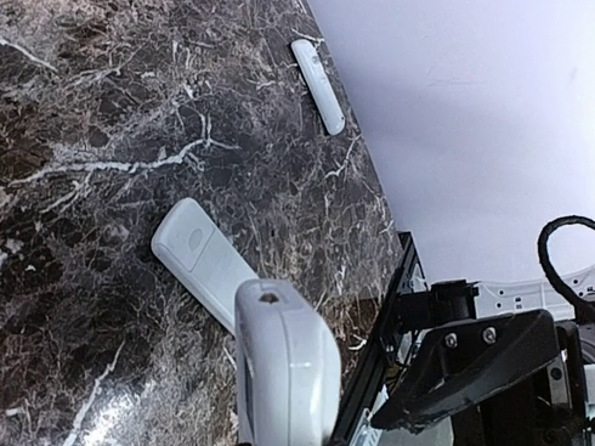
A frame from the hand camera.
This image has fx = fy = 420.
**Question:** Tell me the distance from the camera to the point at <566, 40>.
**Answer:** about 557 millimeters

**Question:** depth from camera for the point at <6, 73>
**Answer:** about 201 millimeters

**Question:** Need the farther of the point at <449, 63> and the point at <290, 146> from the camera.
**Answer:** the point at <449, 63>

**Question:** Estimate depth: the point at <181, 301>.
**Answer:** about 295 millimeters

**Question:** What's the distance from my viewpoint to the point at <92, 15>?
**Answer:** about 265 millimeters

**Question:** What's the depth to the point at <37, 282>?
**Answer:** about 203 millimeters

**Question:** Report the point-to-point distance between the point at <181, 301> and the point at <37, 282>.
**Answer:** about 114 millimeters

